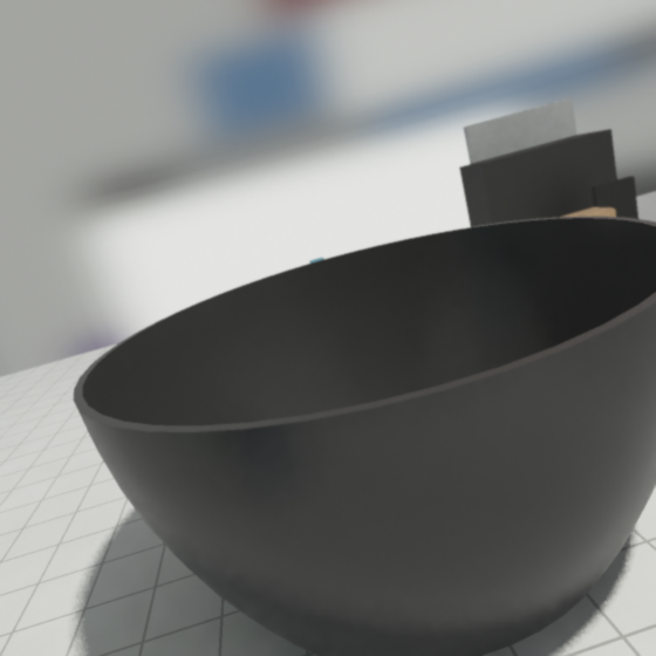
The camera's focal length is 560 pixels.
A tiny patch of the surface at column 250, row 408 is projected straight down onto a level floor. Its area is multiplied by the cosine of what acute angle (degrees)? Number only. 69
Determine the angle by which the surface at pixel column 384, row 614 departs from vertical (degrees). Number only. 21
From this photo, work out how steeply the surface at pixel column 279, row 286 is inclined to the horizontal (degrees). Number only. 88
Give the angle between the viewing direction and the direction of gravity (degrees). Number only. 75
